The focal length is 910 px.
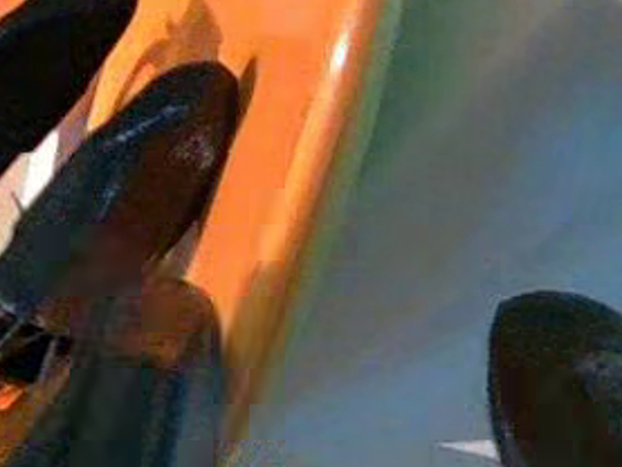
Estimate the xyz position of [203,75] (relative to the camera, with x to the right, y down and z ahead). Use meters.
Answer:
(-0.020, -0.029, 0.163)

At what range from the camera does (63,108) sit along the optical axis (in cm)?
24.0

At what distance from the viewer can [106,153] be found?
0.160 m

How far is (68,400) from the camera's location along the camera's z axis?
76 millimetres

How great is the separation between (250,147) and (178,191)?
0.057 feet

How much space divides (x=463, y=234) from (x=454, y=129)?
2.6 cm

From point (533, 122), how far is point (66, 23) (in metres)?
0.135

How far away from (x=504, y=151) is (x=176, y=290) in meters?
0.064

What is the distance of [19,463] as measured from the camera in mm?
70

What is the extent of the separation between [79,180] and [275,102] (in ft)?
0.130

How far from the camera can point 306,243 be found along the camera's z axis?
0.323 ft

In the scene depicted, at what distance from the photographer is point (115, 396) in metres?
0.077

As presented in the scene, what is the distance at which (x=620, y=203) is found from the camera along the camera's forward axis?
0.547ft

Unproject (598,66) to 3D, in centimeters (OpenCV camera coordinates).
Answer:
(4.0, -2.4, 12.9)

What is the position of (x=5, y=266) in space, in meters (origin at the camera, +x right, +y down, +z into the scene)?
(-0.056, 0.006, 0.164)

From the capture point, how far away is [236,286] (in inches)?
4.01

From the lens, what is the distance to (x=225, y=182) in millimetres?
164
